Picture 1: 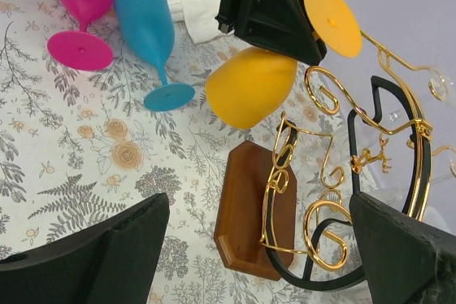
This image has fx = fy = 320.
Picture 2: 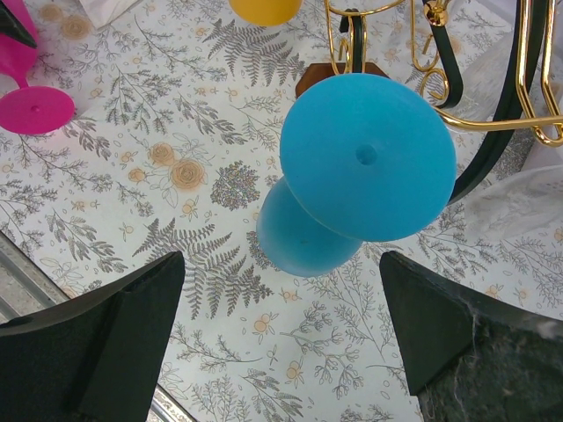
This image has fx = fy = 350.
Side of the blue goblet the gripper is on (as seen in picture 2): left
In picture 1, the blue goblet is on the left.
